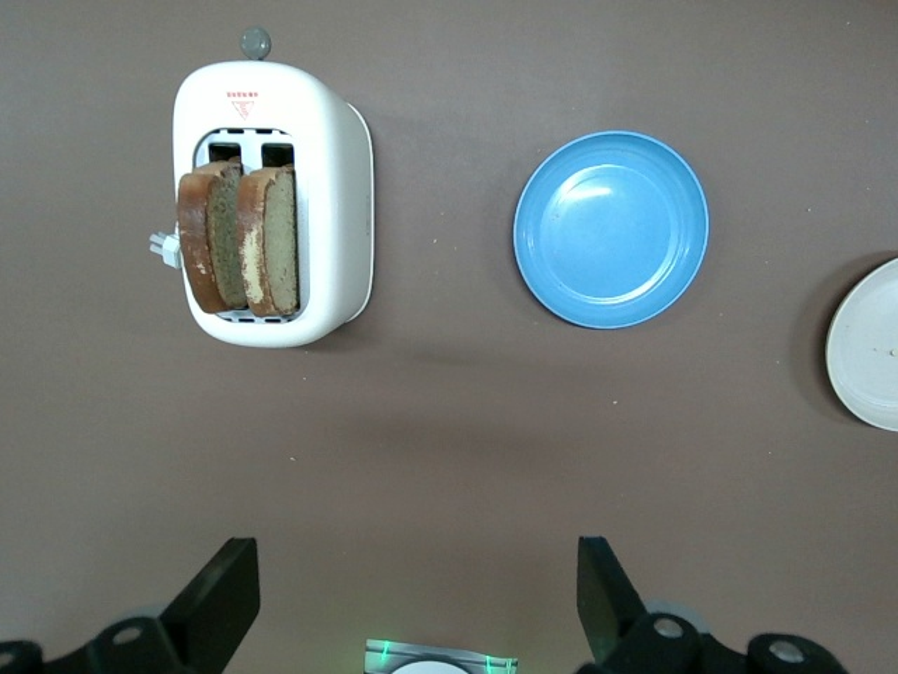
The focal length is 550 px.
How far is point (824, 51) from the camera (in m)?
0.53
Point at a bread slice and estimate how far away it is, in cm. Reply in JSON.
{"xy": [267, 197], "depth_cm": 36.7}
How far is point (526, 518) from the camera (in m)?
0.65
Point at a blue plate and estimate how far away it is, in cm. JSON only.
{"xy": [612, 209], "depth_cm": 56.4}
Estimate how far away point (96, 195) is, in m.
0.58
